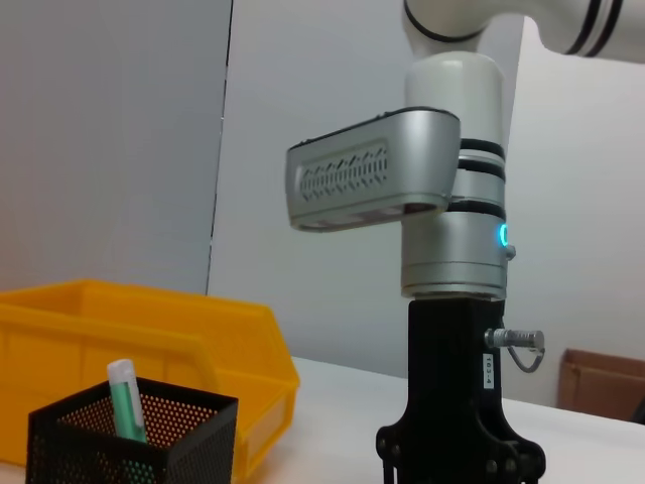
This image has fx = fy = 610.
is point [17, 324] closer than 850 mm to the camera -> Yes
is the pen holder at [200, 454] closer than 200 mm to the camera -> No
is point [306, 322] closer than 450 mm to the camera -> No
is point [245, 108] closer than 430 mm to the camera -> No
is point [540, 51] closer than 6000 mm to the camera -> Yes
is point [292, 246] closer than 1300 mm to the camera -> Yes
